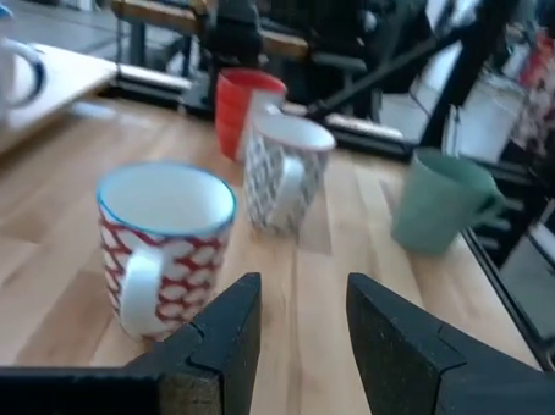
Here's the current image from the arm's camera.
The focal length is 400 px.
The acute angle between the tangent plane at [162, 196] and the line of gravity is 58 deg.
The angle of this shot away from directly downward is 60 deg.
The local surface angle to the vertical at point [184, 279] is 3 deg.
